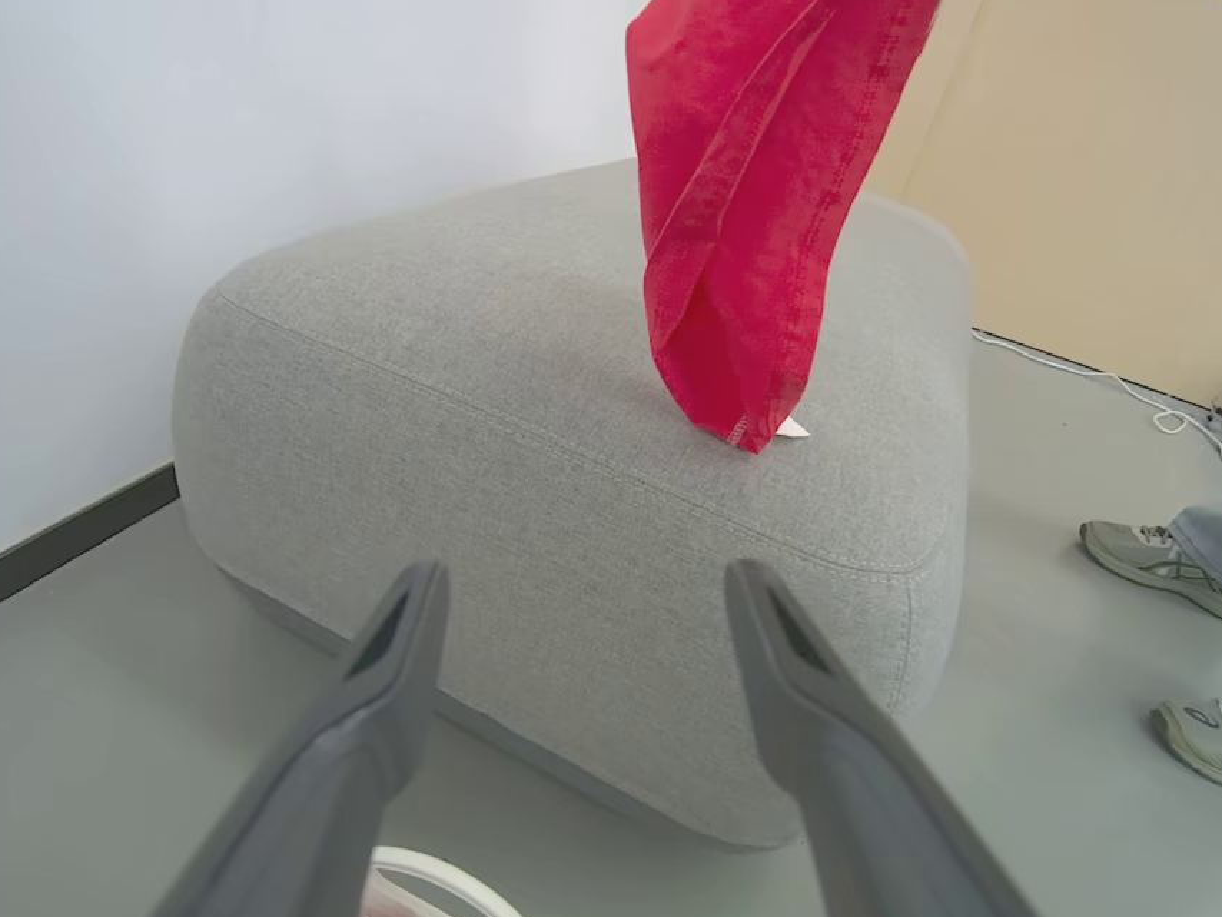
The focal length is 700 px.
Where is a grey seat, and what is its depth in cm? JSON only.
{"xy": [427, 414], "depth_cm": 41.5}
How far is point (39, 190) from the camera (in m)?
0.512
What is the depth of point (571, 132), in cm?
121.3
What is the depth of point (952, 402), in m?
0.534
